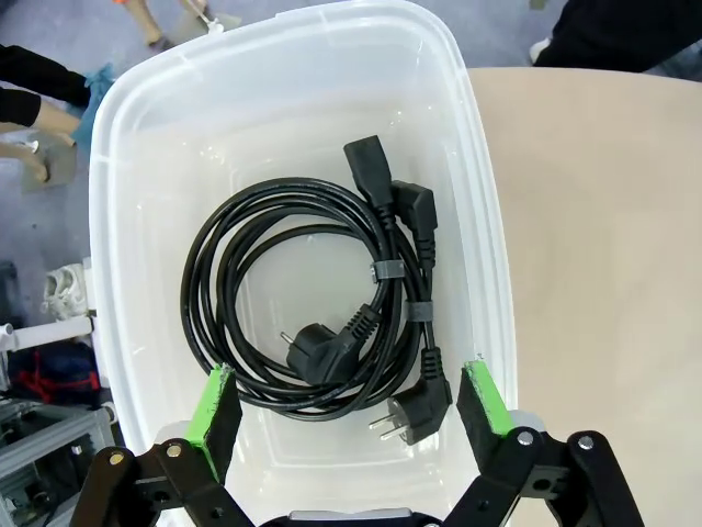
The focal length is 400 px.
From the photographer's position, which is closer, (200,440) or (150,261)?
(200,440)

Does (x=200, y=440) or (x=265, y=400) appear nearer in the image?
(x=200, y=440)

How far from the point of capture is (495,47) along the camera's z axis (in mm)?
1081

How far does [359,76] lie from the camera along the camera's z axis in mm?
226

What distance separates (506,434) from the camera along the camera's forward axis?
0.316 ft

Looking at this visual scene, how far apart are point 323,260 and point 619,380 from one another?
0.261 meters

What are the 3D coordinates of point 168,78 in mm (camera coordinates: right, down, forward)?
(-107, -112, 198)

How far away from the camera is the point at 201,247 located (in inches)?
10.30

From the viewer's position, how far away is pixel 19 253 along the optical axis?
4.550ft

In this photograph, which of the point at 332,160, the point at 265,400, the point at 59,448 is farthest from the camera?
the point at 59,448

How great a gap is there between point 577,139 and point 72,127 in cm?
149.8

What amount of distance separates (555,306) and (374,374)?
0.148 meters

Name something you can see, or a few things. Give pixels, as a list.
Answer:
- clear plastic bin (122, 221)
- coiled black power cable (319, 302)

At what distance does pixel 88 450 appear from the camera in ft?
3.681

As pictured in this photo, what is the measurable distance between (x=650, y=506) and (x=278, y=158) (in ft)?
1.565

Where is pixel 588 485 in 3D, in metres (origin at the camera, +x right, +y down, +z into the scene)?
(0.057, 0.052, 0.073)

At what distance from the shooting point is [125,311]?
20.2 centimetres

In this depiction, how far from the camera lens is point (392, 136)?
0.273 m
